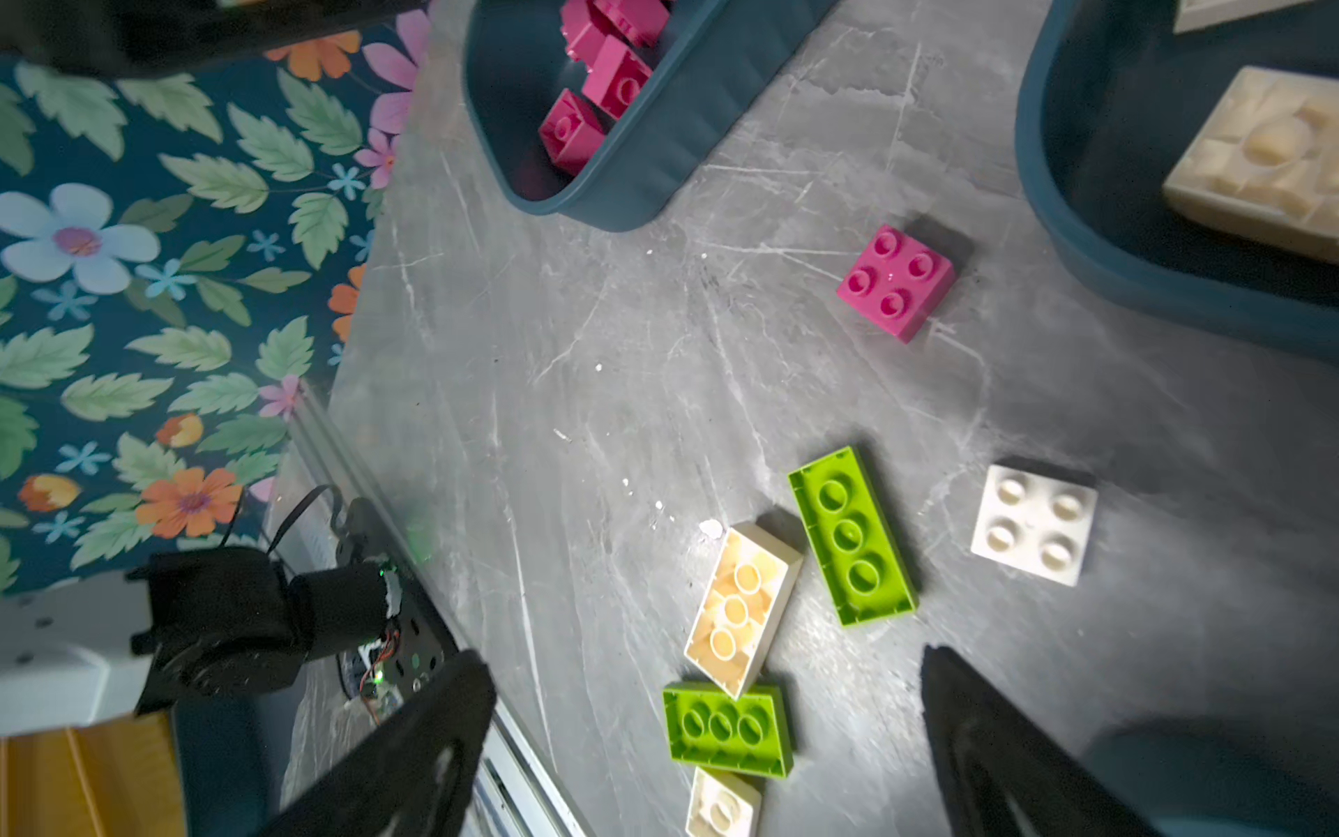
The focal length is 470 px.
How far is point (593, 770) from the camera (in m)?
0.28
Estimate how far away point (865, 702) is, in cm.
19.8
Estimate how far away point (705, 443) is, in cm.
24.9
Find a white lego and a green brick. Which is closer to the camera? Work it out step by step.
White lego: pixel (1034, 518), depth ≈ 16.3 cm
Green brick: pixel (858, 556), depth ≈ 19.6 cm
Depths: 16.3 < 19.6
Closer to the camera: white lego
